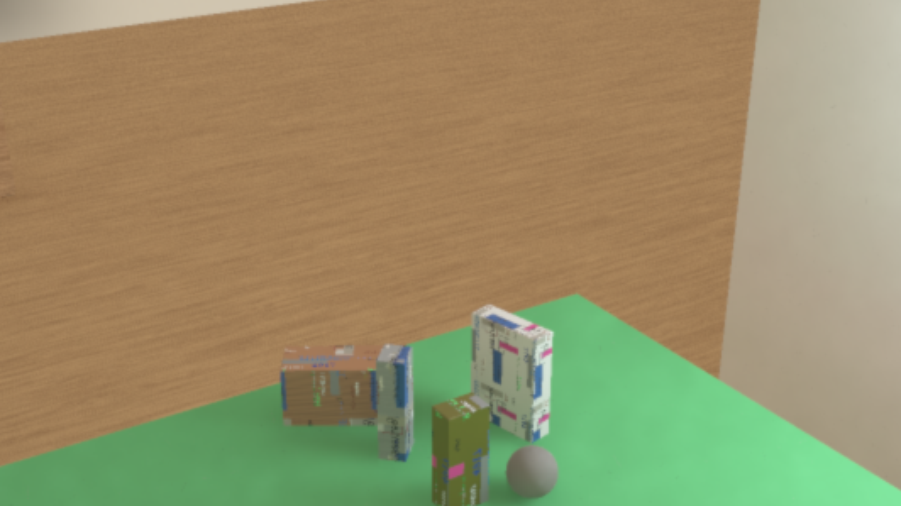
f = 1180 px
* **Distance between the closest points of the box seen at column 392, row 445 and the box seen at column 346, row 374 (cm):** 2.3 centimetres
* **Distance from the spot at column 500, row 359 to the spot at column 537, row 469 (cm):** 12.3 centimetres
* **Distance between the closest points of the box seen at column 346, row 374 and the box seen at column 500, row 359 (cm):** 6.0 centimetres
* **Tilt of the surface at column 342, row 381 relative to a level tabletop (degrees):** 90 degrees
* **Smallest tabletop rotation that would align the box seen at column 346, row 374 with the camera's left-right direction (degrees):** 1 degree
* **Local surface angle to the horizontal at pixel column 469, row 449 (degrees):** 90 degrees
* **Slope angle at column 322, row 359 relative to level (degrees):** 0 degrees
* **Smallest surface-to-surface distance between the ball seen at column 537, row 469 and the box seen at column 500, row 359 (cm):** 5.1 centimetres
